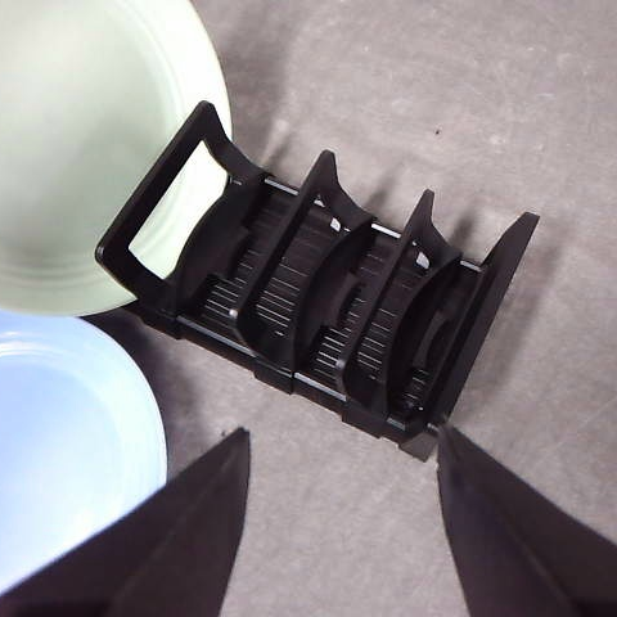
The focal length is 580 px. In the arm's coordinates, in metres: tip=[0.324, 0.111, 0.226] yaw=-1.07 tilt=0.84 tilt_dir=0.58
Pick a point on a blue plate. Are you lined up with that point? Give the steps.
Blue plate: at (43, 437)
Going straight down, the gripper lands at: (372, 536)
Error right in the image ≈ -0.180 m
Error up in the image ≈ 0.048 m
Image right, in the arm's axes = (cos(yaw), sin(yaw)) = (cos(-1.07), sin(-1.07)) = (0.480, -0.877)
Image up, in the arm's axes = (-sin(yaw), cos(yaw)) = (0.877, 0.480)
Move = error right × image right + error up × image up = -0.180 × (0.480, -0.877) + 0.048 × (0.877, 0.480) = (-0.044, 0.181) m
Target = tip + move = (0.324, 0.111) + (-0.044, 0.181) = (0.280, 0.292) m
Length of the move = √((-0.044)² + 0.181²) = 0.186 m
Lined up (within 0.02 m)? 0.186 ≥ 0.02, so no
